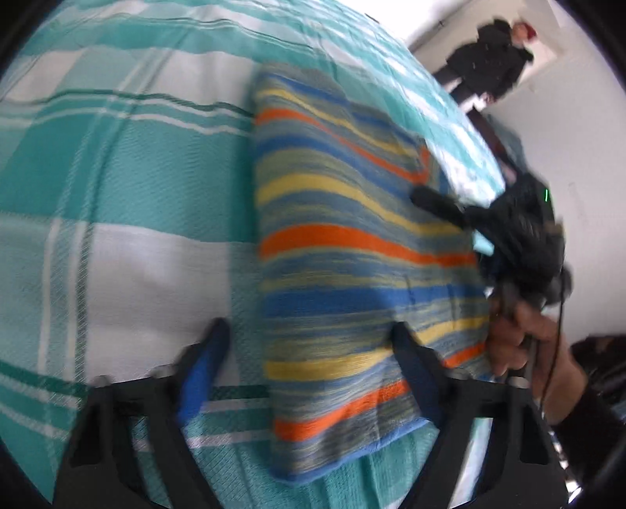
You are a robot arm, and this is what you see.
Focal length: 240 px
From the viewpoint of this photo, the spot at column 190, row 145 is 11 cm away.
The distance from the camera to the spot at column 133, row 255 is 8 cm.
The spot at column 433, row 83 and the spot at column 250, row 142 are 92 cm apart.
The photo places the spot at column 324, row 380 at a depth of 9 cm.
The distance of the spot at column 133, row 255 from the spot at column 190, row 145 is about 7 cm.
